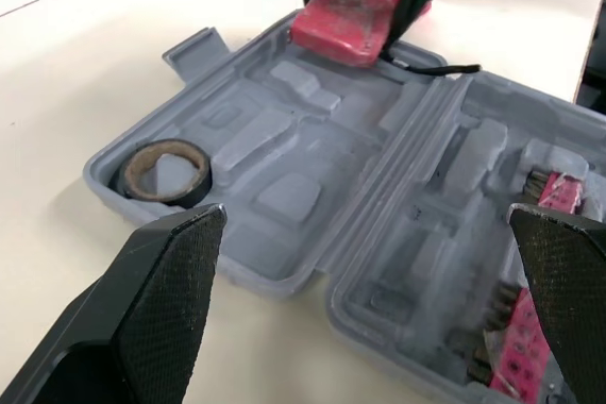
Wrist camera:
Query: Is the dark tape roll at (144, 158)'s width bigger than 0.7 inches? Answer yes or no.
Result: yes
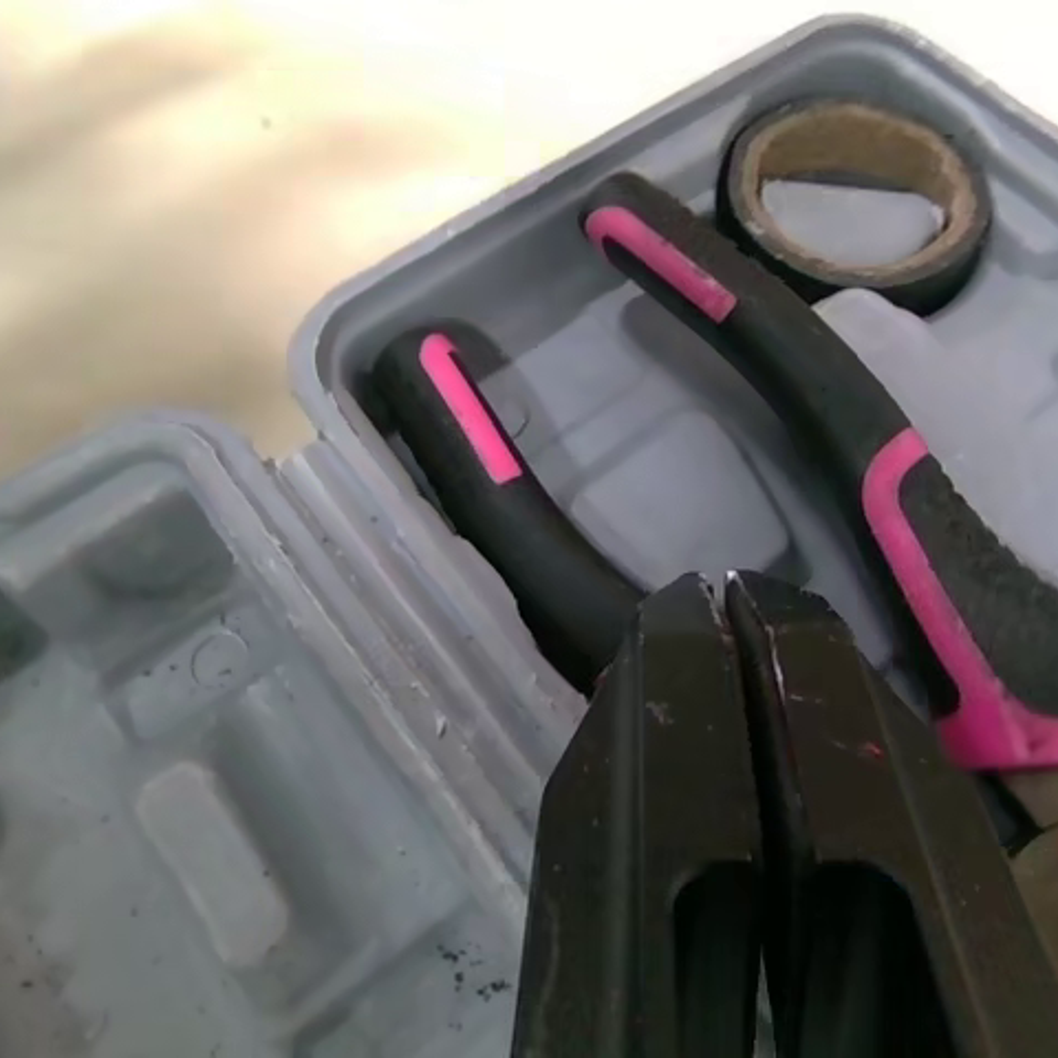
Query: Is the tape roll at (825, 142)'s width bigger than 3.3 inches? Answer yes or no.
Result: no
